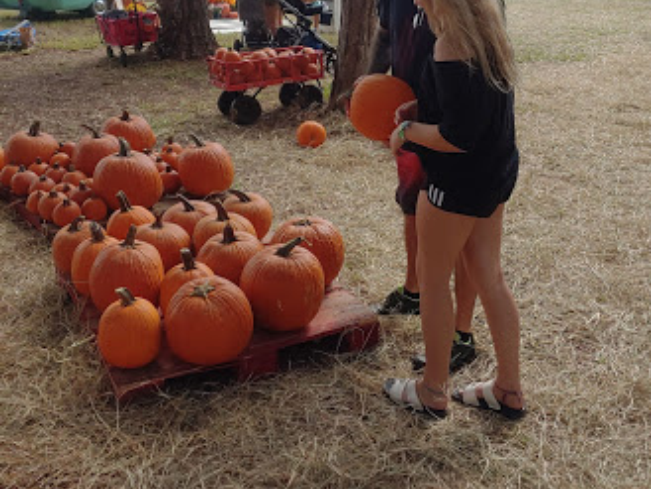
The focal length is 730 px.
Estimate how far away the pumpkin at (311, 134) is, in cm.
655.5
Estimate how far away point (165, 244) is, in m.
3.389
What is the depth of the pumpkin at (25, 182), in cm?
478.1
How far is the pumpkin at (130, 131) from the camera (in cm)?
509.0
